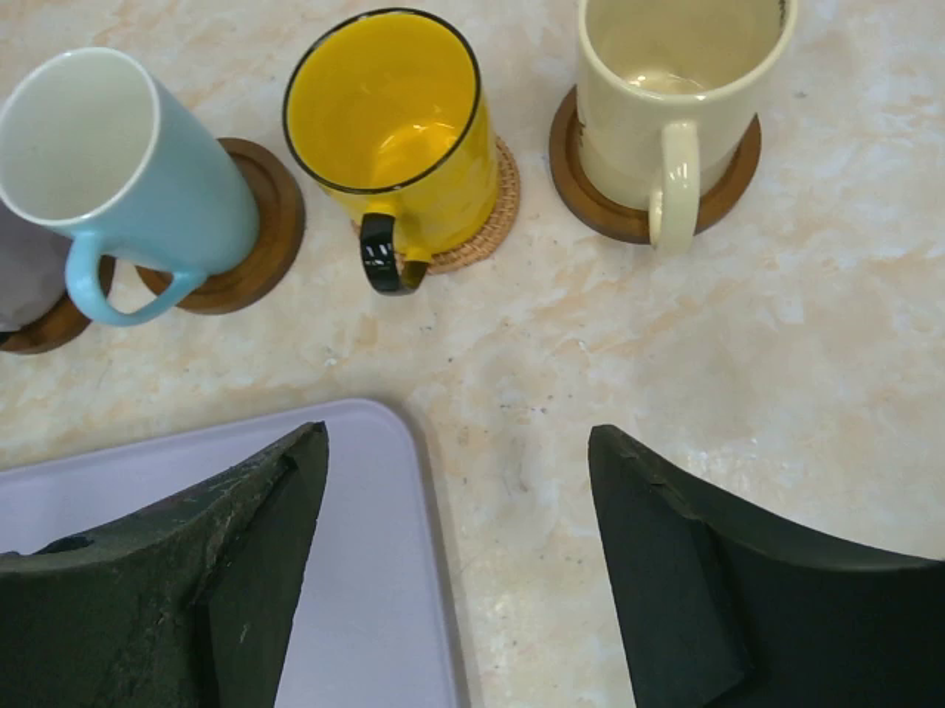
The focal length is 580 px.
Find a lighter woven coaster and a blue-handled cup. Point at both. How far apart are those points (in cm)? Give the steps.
Lighter woven coaster: at (488, 239), depth ≈ 31.3 cm
Blue-handled cup: at (110, 165), depth ≈ 28.0 cm
Gap across the image ≈ 18.8 cm
Depth gap = 31.3 − 28.0 = 3.3 cm
Distance = √(gap across the image² + depth gap²) = √(18.8² + 3.3²) = 19.1 cm
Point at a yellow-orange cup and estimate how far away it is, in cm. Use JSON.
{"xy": [386, 117], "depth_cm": 30.7}
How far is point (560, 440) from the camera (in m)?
0.29
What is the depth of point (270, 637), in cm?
11.0
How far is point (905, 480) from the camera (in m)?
0.26
